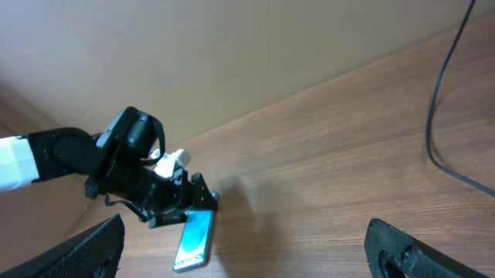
- Along the gripper's forward direction, how far do the fingertips have left to the phone at (191, 257)?
- Along the gripper's pointing direction, the phone at (191, 257) lies ahead of the fingertips by 215 mm.
- As seen by the hand camera, should the hand move up or down to line up on the phone at (191, 257)?
- Pointing the TCP at the phone at (191, 257) means moving it in the image down.
- Say whether the arm needs to shift left or right to align with the phone at (191, 257).
- The lateral correction needed for the phone at (191, 257) is to the left.
